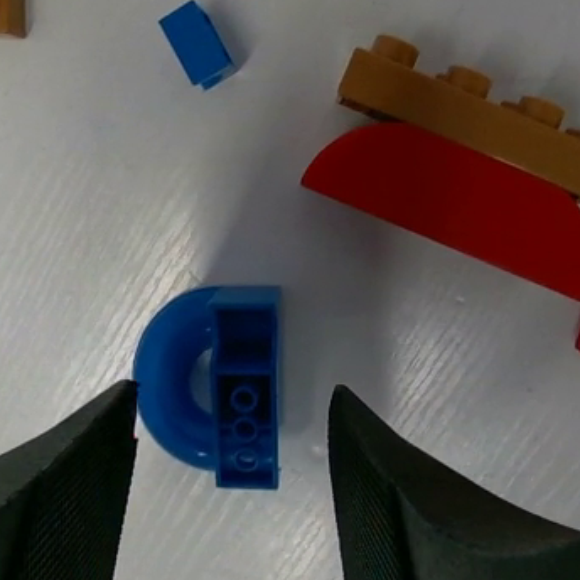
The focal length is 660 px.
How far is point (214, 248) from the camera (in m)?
0.169
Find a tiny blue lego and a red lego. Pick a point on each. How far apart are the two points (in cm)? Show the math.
Tiny blue lego: pixel (187, 29), depth ≈ 14.8 cm
Red lego: pixel (398, 172), depth ≈ 13.0 cm
Offset in the image plane ≈ 5.7 cm
Depth offset = 14.8 − 13.0 = 1.8 cm
Straight-line distance = √(offset in the image plane² + depth offset²) = √(5.7² + 1.8²) = 6.0 cm
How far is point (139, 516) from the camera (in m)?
0.192
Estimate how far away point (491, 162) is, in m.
0.128
